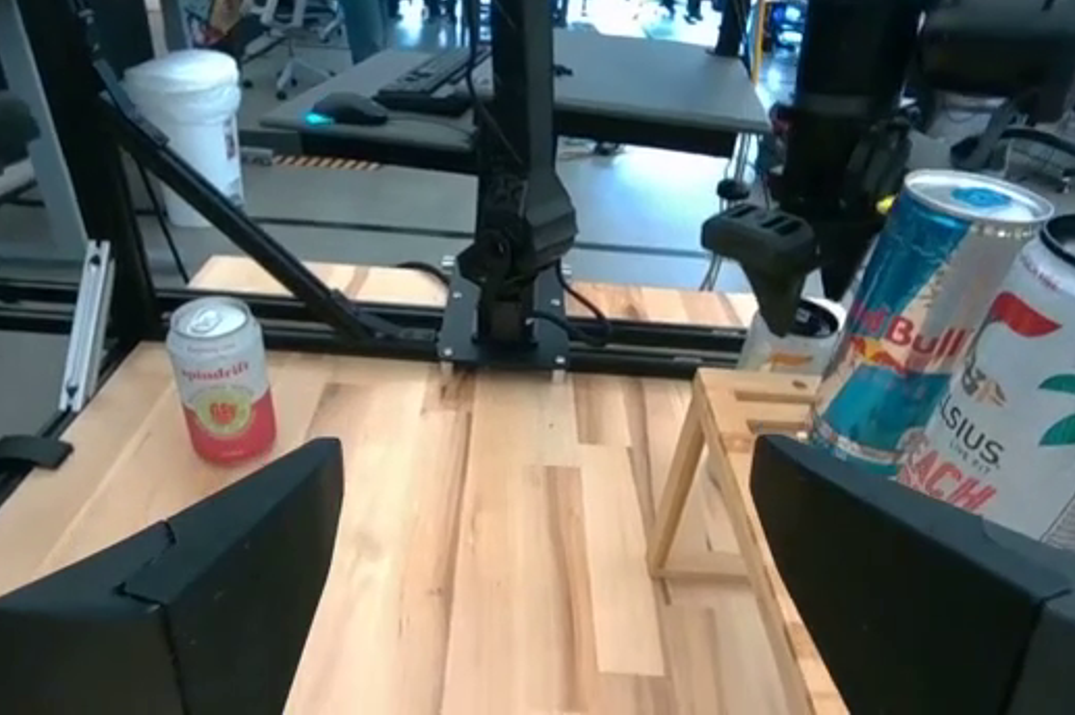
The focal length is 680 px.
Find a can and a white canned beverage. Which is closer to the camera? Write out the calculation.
Can: at (217, 352), depth ≈ 47.4 cm
White canned beverage: at (1034, 452), depth ≈ 18.3 cm
Compare the depths: 18.3 < 47.4
Closer to the camera: white canned beverage
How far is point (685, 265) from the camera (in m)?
2.668
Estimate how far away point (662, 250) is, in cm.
276.0
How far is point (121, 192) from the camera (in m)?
0.583
